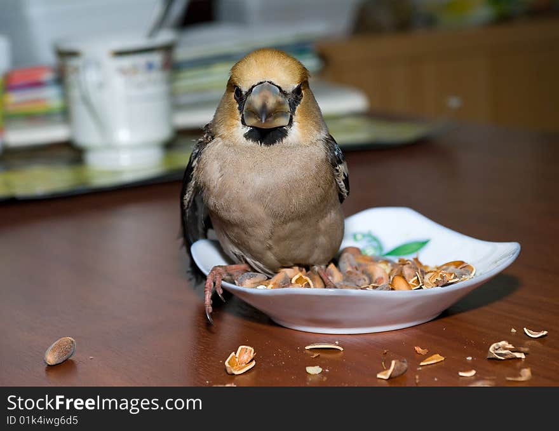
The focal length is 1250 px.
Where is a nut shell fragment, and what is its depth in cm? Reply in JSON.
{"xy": [324, 346], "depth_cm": 47.8}
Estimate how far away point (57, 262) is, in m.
0.61
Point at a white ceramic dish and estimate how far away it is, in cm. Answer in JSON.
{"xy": [374, 301], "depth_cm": 47.0}
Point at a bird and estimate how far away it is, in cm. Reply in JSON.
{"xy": [266, 175], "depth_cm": 51.3}
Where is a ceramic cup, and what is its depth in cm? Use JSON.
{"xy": [119, 97], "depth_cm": 79.2}
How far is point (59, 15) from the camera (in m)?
1.08
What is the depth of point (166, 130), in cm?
82.0
